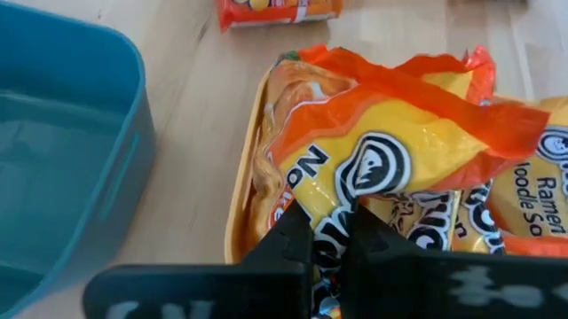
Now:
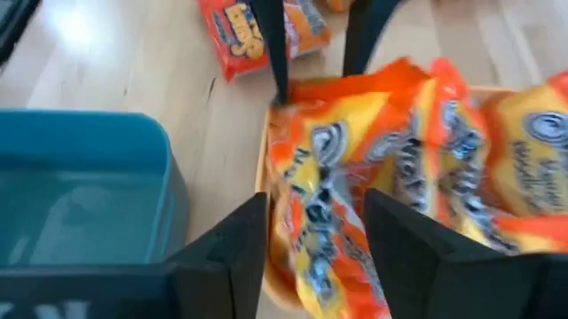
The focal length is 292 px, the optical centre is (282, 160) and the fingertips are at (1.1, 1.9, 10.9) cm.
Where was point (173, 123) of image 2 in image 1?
[152, 61]
